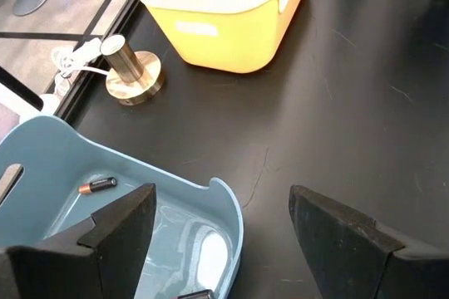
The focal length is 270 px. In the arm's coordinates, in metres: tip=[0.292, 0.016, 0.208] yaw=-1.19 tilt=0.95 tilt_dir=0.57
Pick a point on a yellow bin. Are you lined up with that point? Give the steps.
Yellow bin: pixel (224, 33)
Going straight down, the gripper lands at: (261, 277)
Gap right in the image ≈ -0.006 m
Gap up in the image ≈ 0.283 m
Image right, in the arm's axes = (cos(yaw), sin(yaw)) = (cos(-1.19), sin(-1.19)) = (0.372, -0.928)
Image up, in the arm's axes = (-sin(yaw), cos(yaw)) = (0.928, 0.372)
Move = gap right · image right + gap up · image up = -0.006 · (0.372, -0.928) + 0.283 · (0.928, 0.372) = (0.260, 0.111) m
New position = tip + move = (0.292, 0.016) + (0.260, 0.111) = (0.552, 0.127) m
Length of the move = √(0.260² + 0.111²) = 0.283 m
Lined up (within 0.02 m)? 0.283 ≥ 0.02, so no
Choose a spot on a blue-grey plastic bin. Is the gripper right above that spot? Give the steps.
Blue-grey plastic bin: pixel (191, 264)
Going straight down, the gripper lands at: (261, 277)
Gap right in the image ≈ -0.076 m
Gap up in the image ≈ 0.015 m
Image right, in the arm's axes = (cos(yaw), sin(yaw)) = (cos(-1.19), sin(-1.19)) = (0.372, -0.928)
Image up, in the arm's axes = (-sin(yaw), cos(yaw)) = (0.928, 0.372)
Move = gap right · image right + gap up · image up = -0.076 · (0.372, -0.928) + 0.015 · (0.928, 0.372) = (-0.014, 0.076) m
New position = tip + move = (0.292, 0.016) + (-0.014, 0.076) = (0.278, 0.092) m
Length of the move = √((-0.014)² + 0.076²) = 0.077 m
Lined up (within 0.02 m)? 0.077 ≥ 0.02, so no
